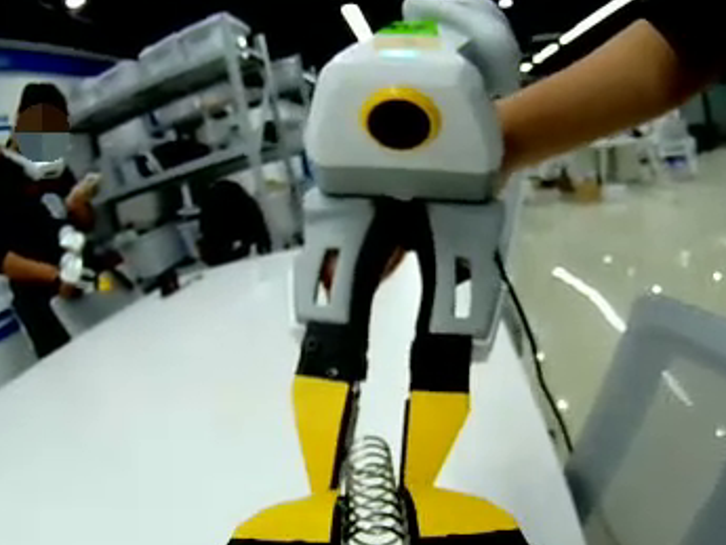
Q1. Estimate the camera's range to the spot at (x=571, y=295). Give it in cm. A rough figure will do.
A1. 283

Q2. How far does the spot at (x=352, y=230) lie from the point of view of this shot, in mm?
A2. 181

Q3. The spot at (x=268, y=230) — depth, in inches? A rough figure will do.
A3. 85

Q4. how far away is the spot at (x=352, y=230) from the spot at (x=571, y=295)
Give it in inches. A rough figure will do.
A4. 119

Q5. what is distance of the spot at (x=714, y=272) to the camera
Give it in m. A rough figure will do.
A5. 2.40

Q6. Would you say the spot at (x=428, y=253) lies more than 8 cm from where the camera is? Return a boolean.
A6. True

